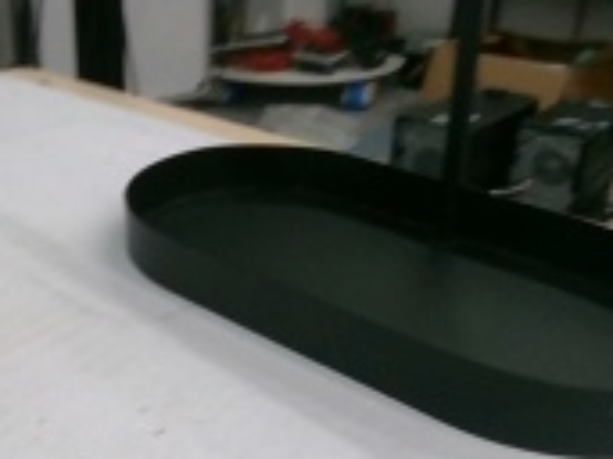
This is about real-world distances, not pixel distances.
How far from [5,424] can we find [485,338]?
209 mm

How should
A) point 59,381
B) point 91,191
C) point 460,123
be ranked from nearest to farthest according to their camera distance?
point 59,381, point 460,123, point 91,191

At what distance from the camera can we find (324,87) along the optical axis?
128.61 inches

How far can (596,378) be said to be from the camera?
0.342 m

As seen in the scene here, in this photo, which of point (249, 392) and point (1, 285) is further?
point (1, 285)

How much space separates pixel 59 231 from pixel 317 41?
3.000 metres

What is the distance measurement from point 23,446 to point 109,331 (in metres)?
0.081

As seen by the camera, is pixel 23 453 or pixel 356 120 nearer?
pixel 23 453

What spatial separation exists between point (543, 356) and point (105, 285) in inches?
7.90

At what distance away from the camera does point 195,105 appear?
3.016 meters

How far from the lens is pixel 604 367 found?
34.9 cm

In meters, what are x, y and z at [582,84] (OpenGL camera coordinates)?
(0.866, 0.465, -2.682)

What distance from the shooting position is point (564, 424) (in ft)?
0.924

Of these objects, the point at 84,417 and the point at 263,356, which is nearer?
the point at 84,417

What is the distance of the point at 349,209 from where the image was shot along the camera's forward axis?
48.0 cm

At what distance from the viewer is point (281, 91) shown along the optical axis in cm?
321.2

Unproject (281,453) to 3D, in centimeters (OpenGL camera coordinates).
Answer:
(-0.9, -7.7, -26.9)

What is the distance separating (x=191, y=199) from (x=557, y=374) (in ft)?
0.768

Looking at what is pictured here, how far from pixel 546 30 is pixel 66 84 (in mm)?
2742

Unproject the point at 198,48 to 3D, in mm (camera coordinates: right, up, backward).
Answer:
(-398, 658, -2823)

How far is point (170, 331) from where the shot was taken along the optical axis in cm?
33.9

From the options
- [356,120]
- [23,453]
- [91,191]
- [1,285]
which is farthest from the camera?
[356,120]

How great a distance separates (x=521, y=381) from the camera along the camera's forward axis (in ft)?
0.916
